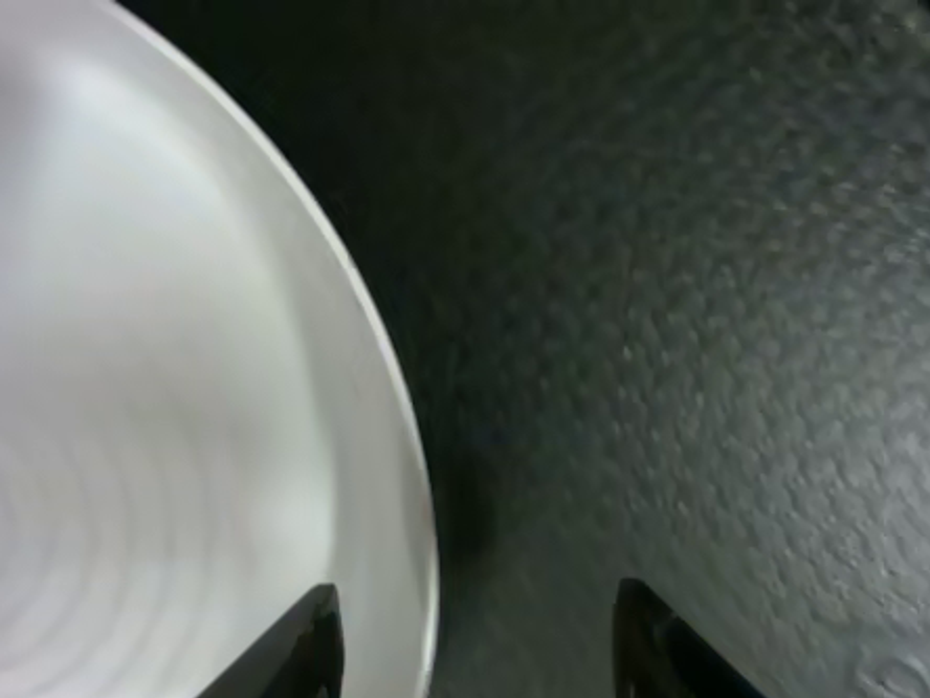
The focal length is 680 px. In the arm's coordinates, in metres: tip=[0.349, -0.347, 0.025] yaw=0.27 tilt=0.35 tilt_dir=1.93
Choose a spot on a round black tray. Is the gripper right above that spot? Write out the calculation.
Round black tray: pixel (757, 315)
Where the gripper would land: (482, 547)
Error right in the picture ≈ 0.046 m
Error up in the picture ≈ 0.042 m
Picture right, in the arm's axes = (cos(yaw), sin(yaw)) = (cos(0.27), sin(0.27)) = (0.964, 0.267)
Picture up, in the arm's axes = (-sin(yaw), cos(yaw)) = (-0.267, 0.964)
Move = error right × picture right + error up × picture up = 0.046 × (0.964, 0.267) + 0.042 × (-0.267, 0.964) = (0.033, 0.053) m
Goal = tip + move = (0.349, -0.347) + (0.033, 0.053) = (0.382, -0.294) m
Distance to move = √(0.033² + 0.053²) = 0.062 m
Lined up (within 0.02 m)? 0.062 ≥ 0.02, so no
